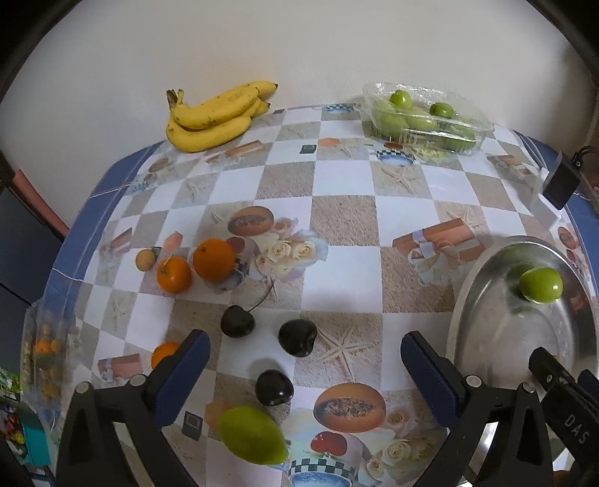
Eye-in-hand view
Camera distance of the small tan fruit at column 145, row 259? A rough figure will do. Around 221 millimetres.
Could you estimate how far the point at column 312, row 244 is from the camera? A rough figure will do. It's roughly 213 millimetres from the lens.
How do the patterned table at column 337, row 180 and the point at column 380, row 322 compare, which is closer to the camera? The point at column 380, row 322, I think.
